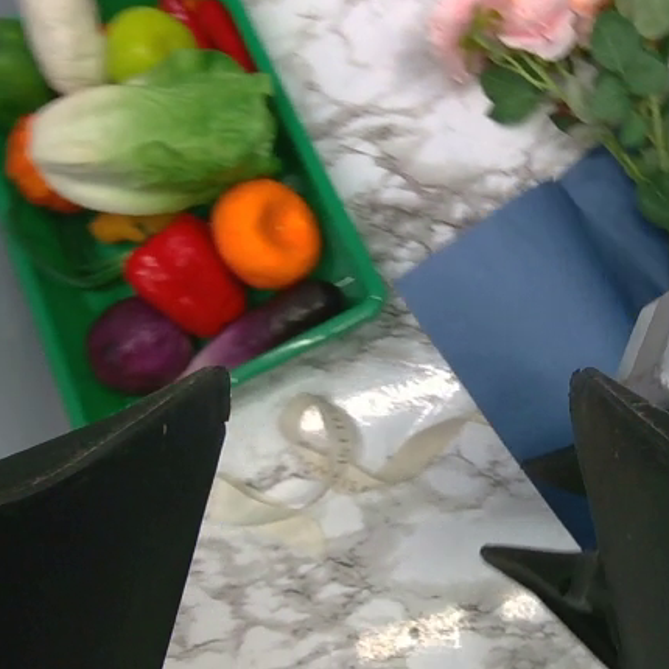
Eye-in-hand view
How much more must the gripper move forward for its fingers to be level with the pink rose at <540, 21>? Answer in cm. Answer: 38.4 cm
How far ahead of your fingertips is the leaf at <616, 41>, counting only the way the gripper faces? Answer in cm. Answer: 35.5 cm
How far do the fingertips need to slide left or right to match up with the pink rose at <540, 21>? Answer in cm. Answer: right: 9.7 cm
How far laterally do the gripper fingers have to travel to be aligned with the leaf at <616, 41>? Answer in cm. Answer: right: 15.0 cm
